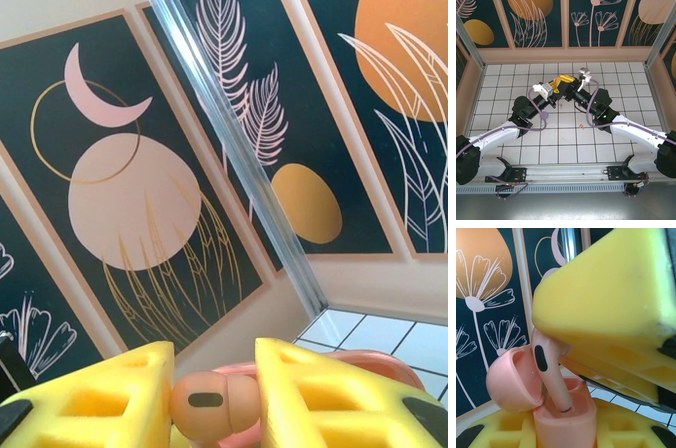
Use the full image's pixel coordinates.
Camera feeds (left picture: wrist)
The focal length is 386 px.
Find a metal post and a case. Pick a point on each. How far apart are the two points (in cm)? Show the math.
Metal post: at (238, 146), depth ~ 81.0 cm
Case: at (364, 358), depth ~ 9.4 cm
Offset in the image plane ~ 18.7 cm
Depth offset = 81.0 - 9.4 = 71.6 cm
Distance = sqrt(offset in the image plane**2 + depth offset**2) = sqrt(18.7**2 + 71.6**2) = 74.0 cm
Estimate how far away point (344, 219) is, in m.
0.71
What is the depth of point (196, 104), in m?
0.79
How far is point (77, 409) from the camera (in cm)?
6.9
